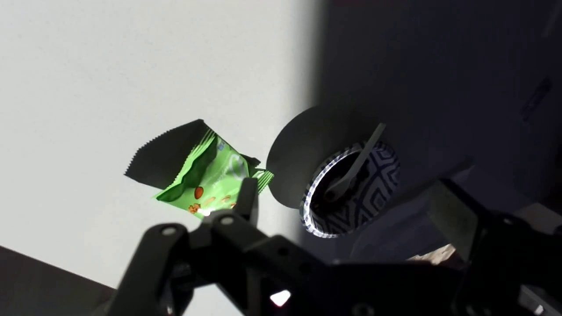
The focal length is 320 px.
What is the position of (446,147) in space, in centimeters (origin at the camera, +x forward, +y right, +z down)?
(52.0, 26.3, -1.9)

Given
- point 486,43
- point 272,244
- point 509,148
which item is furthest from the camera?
point 509,148

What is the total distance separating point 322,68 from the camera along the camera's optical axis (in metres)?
0.34

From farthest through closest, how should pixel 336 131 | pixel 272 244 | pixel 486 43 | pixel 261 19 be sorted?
1. pixel 486 43
2. pixel 336 131
3. pixel 261 19
4. pixel 272 244

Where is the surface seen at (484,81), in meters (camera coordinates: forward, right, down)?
(0.478, 0.297, -0.115)

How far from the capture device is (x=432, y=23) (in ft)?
1.24

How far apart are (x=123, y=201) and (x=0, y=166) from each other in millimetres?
97

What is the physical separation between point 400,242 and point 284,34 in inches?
18.22

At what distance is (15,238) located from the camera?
11.25 inches

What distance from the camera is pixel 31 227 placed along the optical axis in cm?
28.7

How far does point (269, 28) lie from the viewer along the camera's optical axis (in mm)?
295

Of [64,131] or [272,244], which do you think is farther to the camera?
[64,131]

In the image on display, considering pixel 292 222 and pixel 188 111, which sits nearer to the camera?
pixel 188 111

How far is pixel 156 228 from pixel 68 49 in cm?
20.0

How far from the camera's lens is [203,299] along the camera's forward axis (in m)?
0.44

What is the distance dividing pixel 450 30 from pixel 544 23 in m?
0.20

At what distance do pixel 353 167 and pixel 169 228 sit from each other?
0.32m

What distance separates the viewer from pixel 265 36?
0.30m

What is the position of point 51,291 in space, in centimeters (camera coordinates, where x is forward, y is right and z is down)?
(32.8, -23.5, 13.5)

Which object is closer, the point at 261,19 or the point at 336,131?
the point at 261,19

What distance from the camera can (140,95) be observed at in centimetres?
27.4

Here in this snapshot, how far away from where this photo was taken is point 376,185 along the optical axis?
17.83 inches

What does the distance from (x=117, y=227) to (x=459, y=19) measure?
457 mm
